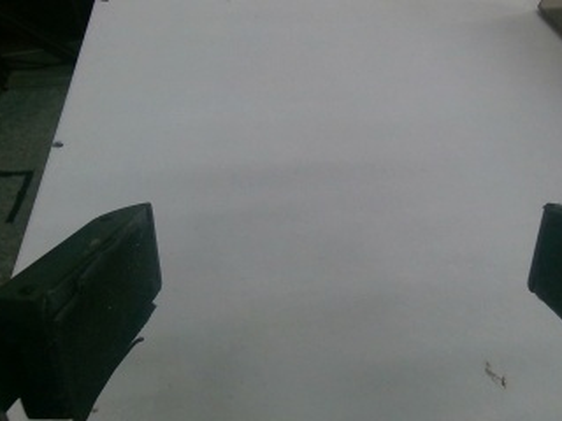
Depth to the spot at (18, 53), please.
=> 127.8 centimeters
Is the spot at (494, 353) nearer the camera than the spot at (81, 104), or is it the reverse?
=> the spot at (494, 353)
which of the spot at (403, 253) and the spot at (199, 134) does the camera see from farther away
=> the spot at (199, 134)
